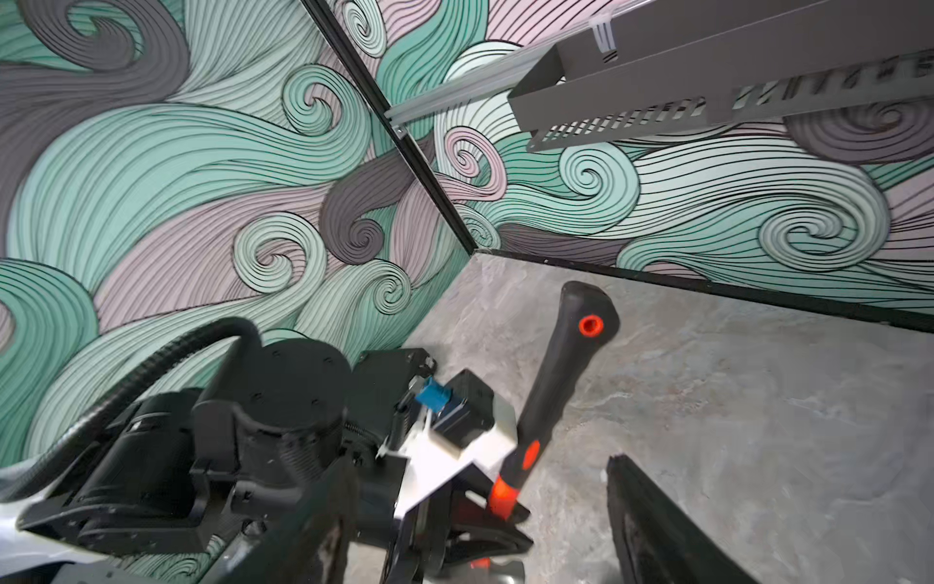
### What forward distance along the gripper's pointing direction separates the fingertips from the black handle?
I'd say 93 mm.

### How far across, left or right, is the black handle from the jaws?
Estimate: 62 mm to the right.

